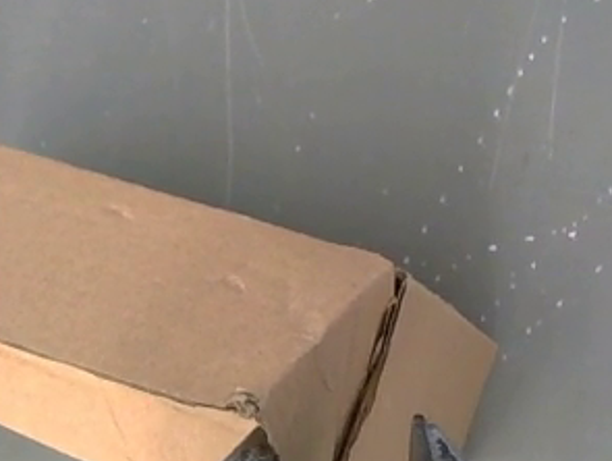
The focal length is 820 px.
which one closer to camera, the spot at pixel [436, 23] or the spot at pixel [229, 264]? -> The spot at pixel [229, 264]
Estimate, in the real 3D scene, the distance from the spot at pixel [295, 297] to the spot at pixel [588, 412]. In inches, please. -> Roughly 7.7 in
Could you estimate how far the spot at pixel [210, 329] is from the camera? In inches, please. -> Roughly 6.7 in
